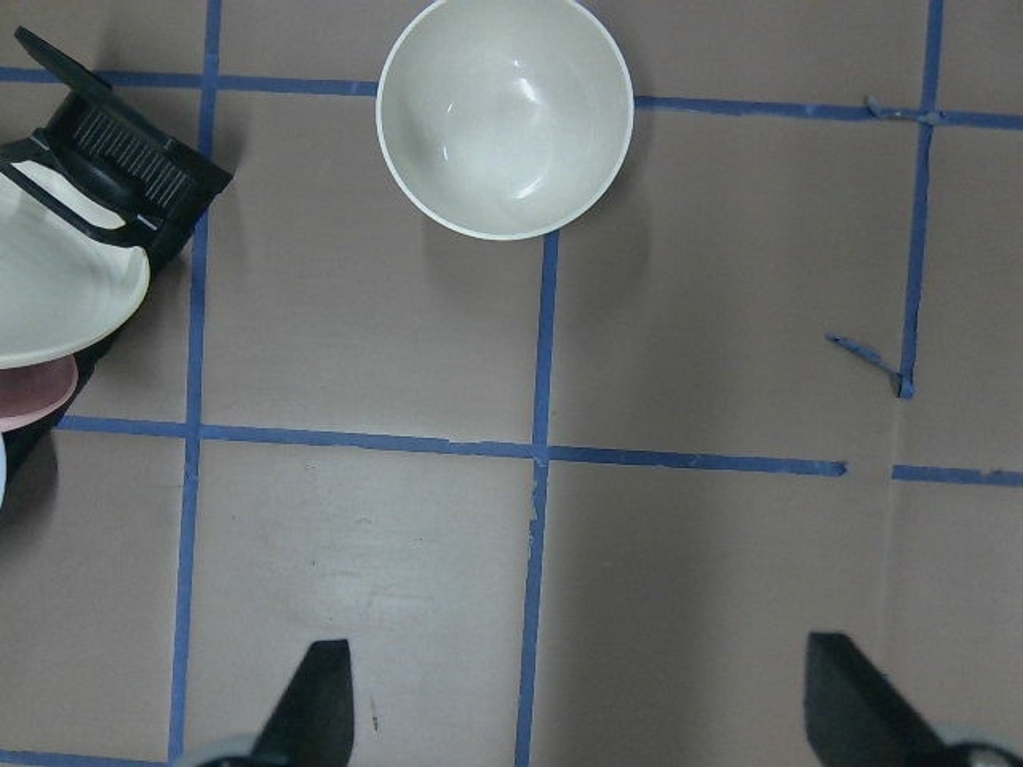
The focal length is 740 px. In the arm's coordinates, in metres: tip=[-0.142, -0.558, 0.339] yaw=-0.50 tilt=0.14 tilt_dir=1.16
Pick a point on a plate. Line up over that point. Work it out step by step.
Plate: pixel (72, 288)
Going straight down, the gripper lands at: (545, 482)
Offset right in the picture: about -0.293 m
Offset up in the picture: about 0.131 m
Picture right, in the arm's axes = (cos(yaw), sin(yaw)) = (cos(-0.50), sin(-0.50)) = (0.878, -0.479)
Picture up, in the arm's axes = (-sin(yaw), cos(yaw)) = (0.479, 0.878)
Move = offset right * picture right + offset up * picture up = -0.293 * (0.878, -0.479) + 0.131 * (0.479, 0.878) = (-0.195, 0.255) m
New position = tip + move = (-0.142, -0.558) + (-0.195, 0.255) = (-0.337, -0.303) m
Distance to move = sqrt((-0.195)^2 + 0.255^2) = 0.321 m
Lined up already (within 0.02 m)? 0.321 >= 0.02, so no
